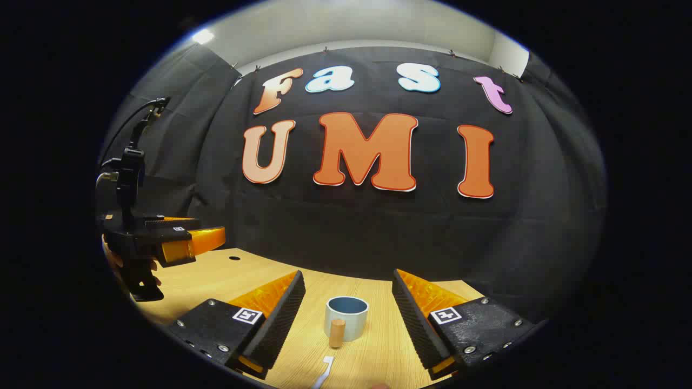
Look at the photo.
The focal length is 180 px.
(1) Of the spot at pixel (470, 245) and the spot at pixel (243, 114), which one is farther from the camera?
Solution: spot at pixel (243, 114)
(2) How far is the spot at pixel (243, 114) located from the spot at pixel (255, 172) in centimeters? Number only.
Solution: 48.3
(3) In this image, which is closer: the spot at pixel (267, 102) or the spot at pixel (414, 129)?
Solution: spot at pixel (414, 129)
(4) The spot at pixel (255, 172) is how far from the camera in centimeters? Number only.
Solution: 80.9
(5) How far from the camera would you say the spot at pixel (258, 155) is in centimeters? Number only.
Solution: 80.5
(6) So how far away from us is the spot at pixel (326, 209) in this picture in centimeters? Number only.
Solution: 70.8
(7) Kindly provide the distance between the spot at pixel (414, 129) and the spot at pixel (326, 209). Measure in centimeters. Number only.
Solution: 50.9
